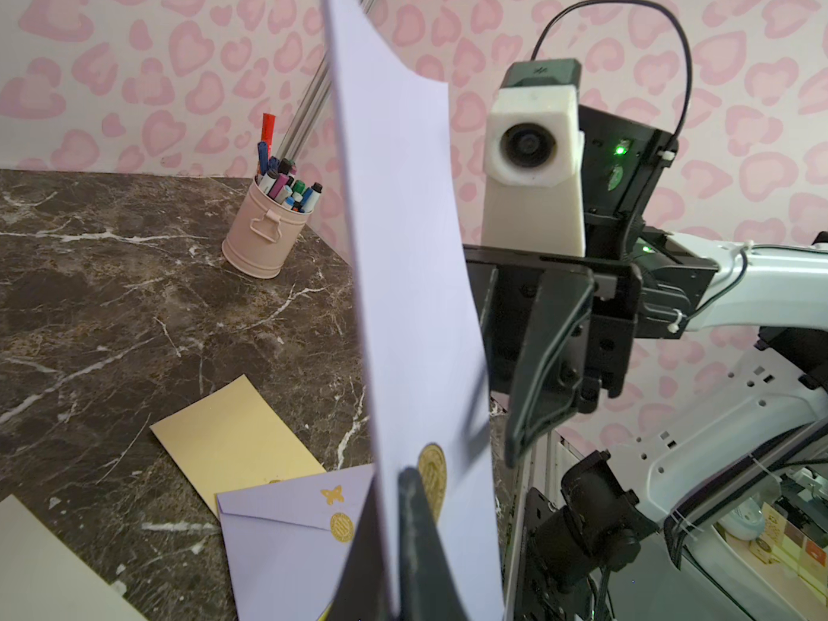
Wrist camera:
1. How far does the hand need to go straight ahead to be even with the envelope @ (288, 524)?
Roughly 14.9cm
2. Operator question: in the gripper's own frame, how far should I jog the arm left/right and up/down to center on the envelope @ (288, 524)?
Left 9.3cm / down 25.3cm
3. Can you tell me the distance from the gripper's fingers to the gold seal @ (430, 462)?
Roughly 1.0cm
